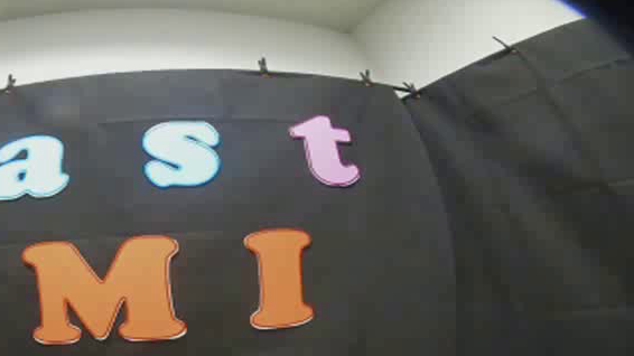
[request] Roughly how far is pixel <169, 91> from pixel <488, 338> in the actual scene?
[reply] About 116.4 cm
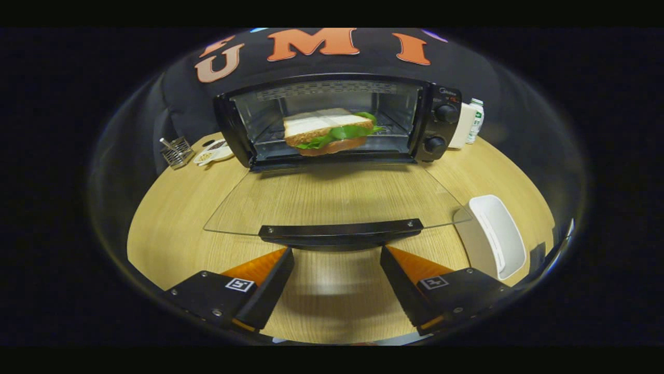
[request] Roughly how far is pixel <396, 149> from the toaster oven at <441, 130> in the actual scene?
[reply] About 9.0 cm
